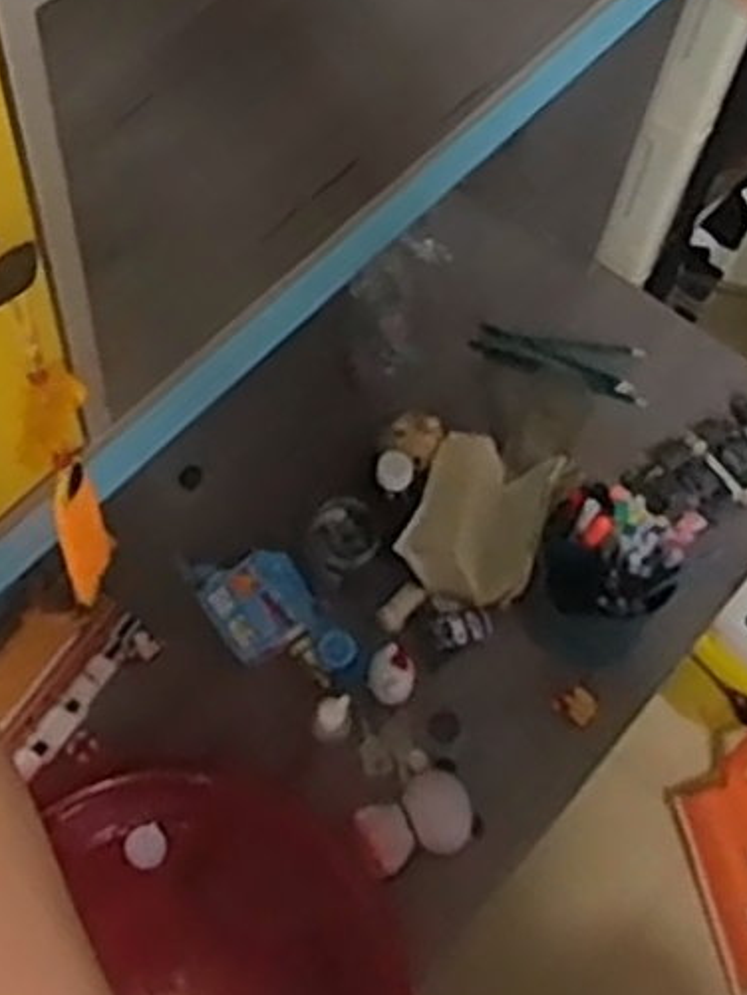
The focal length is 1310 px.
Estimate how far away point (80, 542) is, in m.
0.747
